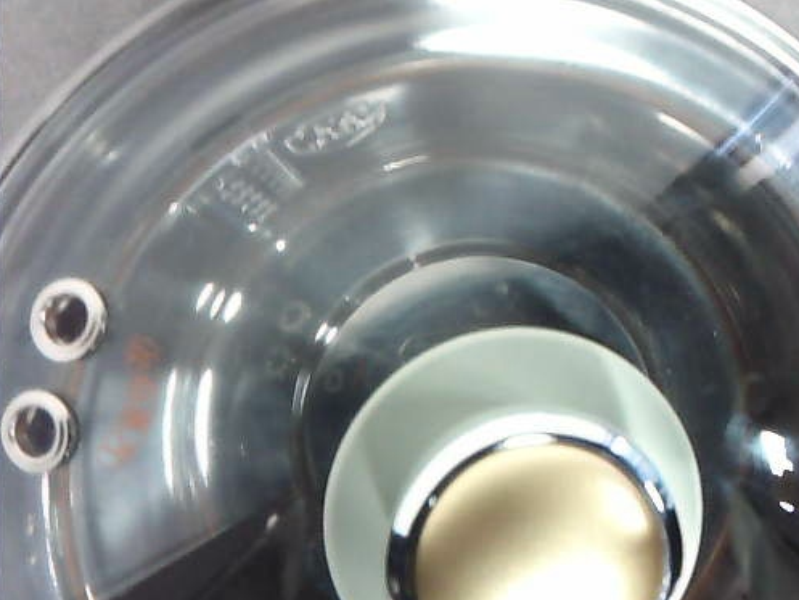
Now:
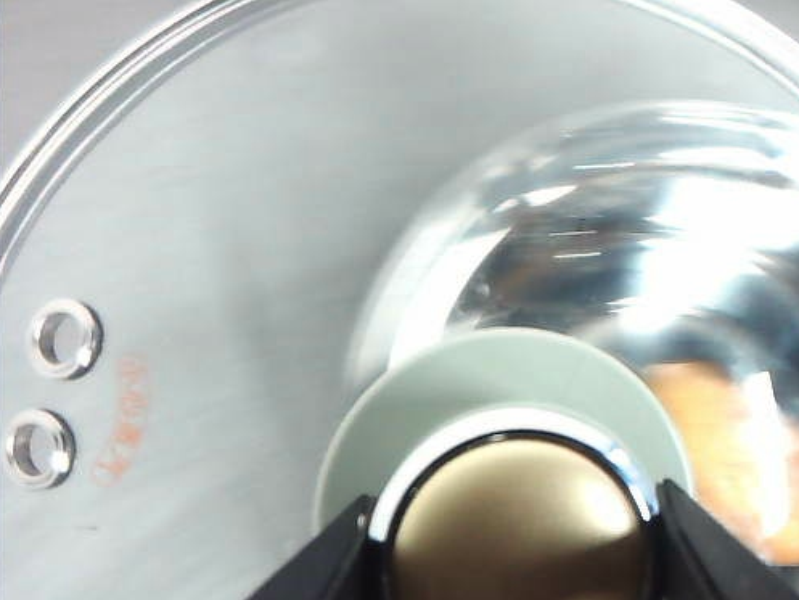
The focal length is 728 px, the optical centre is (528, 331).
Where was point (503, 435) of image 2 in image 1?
moved
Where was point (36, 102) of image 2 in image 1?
out of view
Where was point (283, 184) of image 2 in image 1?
out of view
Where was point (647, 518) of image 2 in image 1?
on the gripper
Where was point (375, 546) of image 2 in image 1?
on the gripper
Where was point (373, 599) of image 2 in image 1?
on the gripper
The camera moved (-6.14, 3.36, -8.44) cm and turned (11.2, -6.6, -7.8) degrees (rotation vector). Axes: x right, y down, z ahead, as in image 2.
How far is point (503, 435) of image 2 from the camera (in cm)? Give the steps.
Same point in image 1: it moved, so can't triangulate
Depth ~ 10.8 cm
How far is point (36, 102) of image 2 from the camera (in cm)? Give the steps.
Same point in image 1: out of view, so can't triangulate
Depth ~ 42.5 cm
